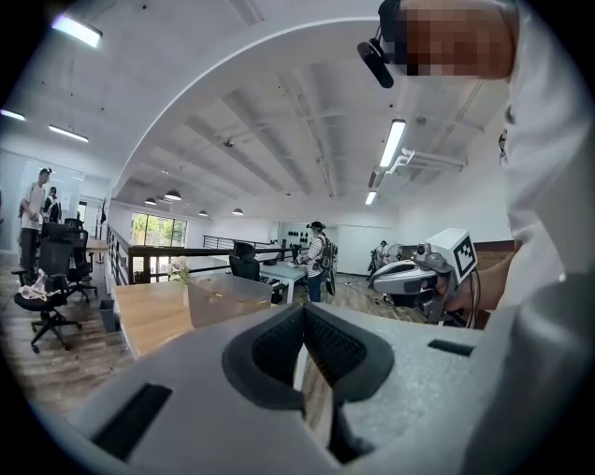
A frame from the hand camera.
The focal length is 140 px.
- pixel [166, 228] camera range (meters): 5.62
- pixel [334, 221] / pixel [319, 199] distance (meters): 1.18
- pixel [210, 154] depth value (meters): 3.72
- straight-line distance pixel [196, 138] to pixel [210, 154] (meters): 0.82
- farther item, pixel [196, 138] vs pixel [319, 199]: pixel [319, 199]
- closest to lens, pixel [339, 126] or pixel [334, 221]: pixel [339, 126]
